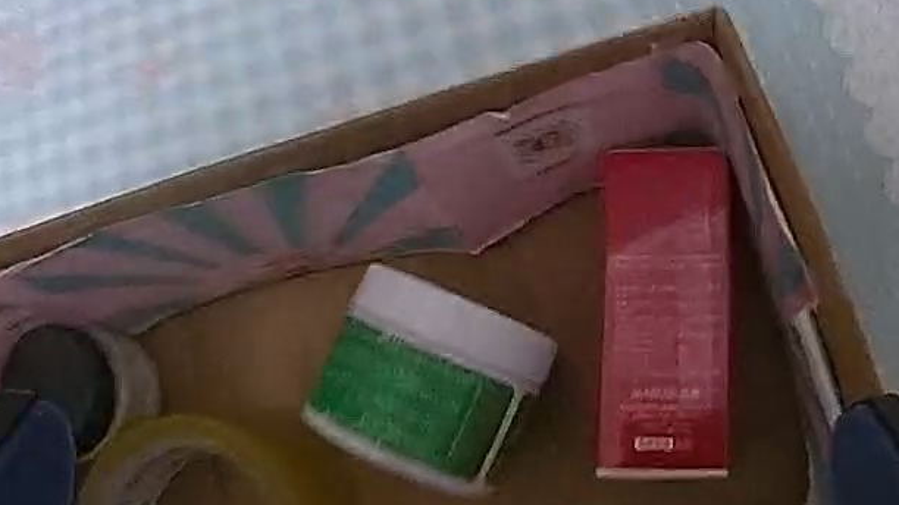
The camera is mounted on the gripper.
If the robot grabbed at the view's centre and missed the black-lidded jar at <66, 370>, which way should the next attempt move, right or left?
A: right
B: left
B: left

Which way, rightward or leftward in the camera's view, must the black-lidded jar at <66, 370> be slid to knock into the green-labelled white jar at <425, 378>?
A: rightward
B: leftward
A: rightward

If only the right half of the picture were kept, would the red carton at <663, 310> be cropped out?
A: no
B: yes
A: no

If this photo were printed as a transparency, would the red carton at <663, 310> appear on the right or left when viewed face-up?
A: right
B: left
A: right

